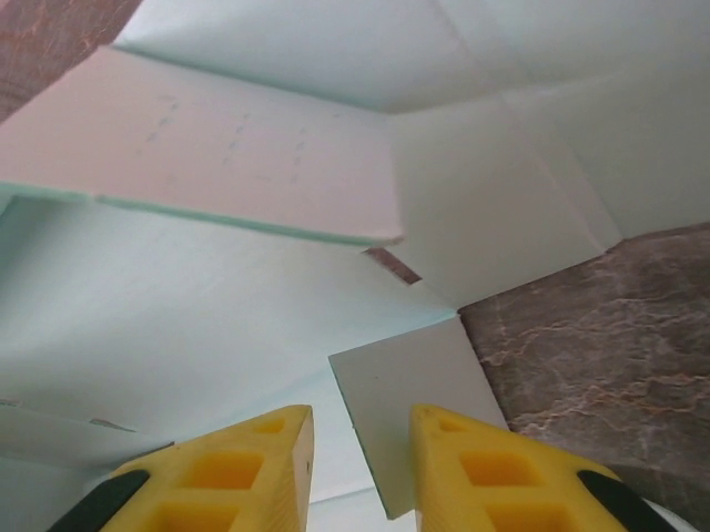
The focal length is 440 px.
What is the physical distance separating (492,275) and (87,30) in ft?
1.102

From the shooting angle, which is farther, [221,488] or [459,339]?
[459,339]

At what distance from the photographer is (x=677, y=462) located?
9.4 centimetres

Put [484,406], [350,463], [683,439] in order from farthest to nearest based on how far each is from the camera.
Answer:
[350,463]
[484,406]
[683,439]

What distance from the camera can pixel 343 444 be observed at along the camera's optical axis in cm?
14.0

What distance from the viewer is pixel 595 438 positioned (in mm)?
104

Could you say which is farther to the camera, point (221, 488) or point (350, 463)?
point (350, 463)

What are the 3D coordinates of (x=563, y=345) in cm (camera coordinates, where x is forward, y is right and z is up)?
(11.0, 5.2, -2.1)

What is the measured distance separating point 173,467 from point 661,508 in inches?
4.03

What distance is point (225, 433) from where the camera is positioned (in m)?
0.076

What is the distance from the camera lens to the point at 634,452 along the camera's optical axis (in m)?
0.099

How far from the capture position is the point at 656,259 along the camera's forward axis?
10.0 centimetres

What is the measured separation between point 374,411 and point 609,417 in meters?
0.057

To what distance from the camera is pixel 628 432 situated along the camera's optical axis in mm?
100

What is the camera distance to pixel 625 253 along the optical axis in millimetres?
103

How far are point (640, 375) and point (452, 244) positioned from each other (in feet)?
0.175

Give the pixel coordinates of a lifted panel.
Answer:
(212, 143)

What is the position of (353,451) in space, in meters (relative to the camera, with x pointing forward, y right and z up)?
(0.138, -0.002, -0.060)
